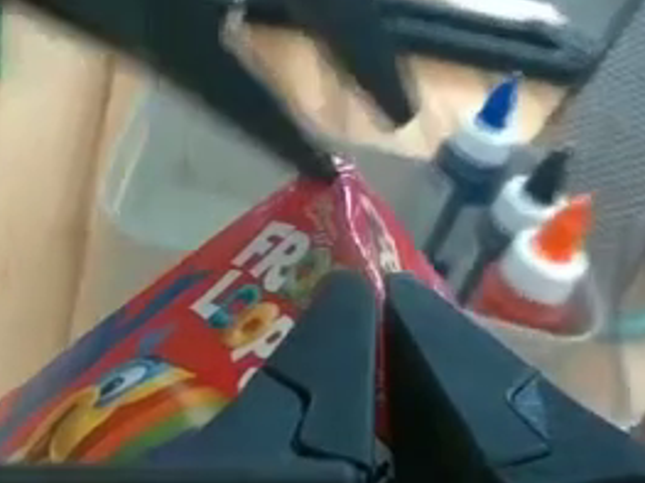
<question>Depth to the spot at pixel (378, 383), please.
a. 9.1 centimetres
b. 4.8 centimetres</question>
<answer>a</answer>
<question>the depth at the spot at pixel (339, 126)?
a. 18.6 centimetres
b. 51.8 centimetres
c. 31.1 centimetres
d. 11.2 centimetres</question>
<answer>b</answer>
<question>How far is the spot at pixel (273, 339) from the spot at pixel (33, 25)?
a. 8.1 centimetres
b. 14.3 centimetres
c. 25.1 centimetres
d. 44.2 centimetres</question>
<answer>d</answer>
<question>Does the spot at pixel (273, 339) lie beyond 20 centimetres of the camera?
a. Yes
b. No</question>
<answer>b</answer>
